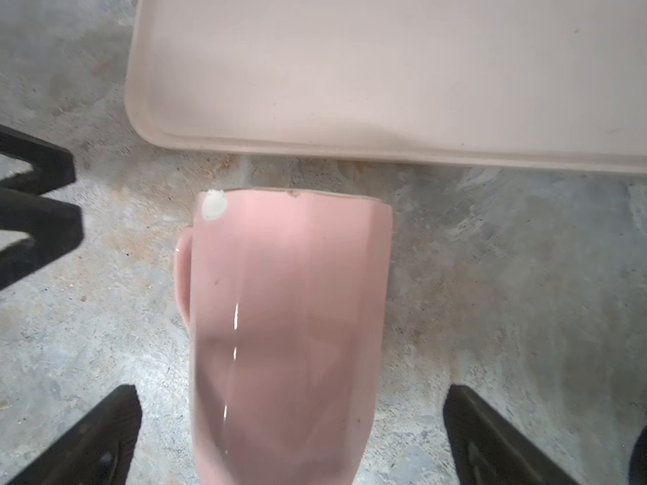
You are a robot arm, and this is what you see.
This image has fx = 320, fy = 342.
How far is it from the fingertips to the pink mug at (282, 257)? 40 millimetres.
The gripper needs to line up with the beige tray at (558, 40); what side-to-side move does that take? 146 millimetres to the right.
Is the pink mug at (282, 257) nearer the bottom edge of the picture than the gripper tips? Nope.
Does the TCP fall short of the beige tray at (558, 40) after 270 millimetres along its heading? Nope.
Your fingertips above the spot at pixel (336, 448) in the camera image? Yep.
